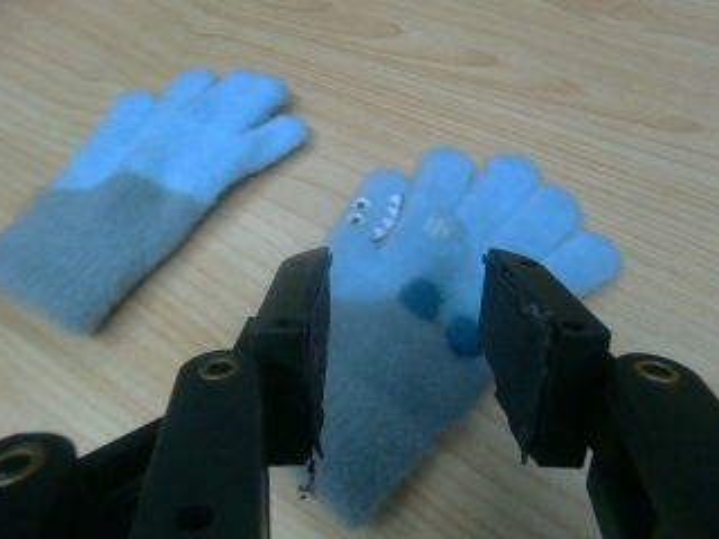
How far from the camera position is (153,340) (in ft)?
0.543

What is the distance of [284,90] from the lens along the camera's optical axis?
8.26 inches

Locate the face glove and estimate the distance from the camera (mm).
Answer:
[446,270], 164 mm

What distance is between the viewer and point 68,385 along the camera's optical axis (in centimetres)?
16.0

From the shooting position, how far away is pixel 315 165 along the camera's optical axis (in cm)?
19.6

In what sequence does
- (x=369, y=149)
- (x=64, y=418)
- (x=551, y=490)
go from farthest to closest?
(x=369, y=149) → (x=64, y=418) → (x=551, y=490)

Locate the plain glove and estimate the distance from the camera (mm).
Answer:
[124, 187], 181 mm

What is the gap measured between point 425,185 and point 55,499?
0.155 meters

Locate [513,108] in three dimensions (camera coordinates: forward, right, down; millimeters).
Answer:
(202, 64, -67)

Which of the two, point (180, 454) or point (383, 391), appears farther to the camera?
point (383, 391)

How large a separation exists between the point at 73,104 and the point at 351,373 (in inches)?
7.36

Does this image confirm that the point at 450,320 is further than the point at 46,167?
No

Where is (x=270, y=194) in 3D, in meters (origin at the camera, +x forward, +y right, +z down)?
(0.191, -0.035, -0.029)

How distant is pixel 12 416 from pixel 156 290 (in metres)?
0.059

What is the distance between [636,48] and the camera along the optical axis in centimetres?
21.4

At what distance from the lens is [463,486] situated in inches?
5.38

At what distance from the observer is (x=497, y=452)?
0.140 metres

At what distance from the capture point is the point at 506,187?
18.1 cm

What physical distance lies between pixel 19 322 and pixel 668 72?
0.900ft
